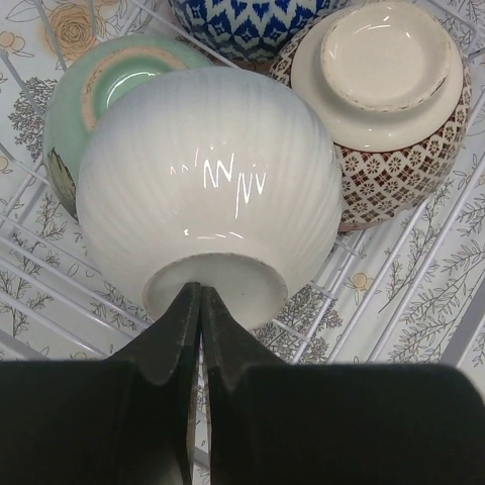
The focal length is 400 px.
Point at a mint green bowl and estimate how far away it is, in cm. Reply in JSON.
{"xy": [125, 61], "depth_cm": 17.5}
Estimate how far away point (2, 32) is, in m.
0.255
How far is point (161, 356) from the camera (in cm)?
8.2
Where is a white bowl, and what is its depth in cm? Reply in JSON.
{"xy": [210, 187], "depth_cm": 12.2}
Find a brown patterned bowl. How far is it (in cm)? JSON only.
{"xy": [388, 177], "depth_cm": 17.3}
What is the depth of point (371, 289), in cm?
26.4
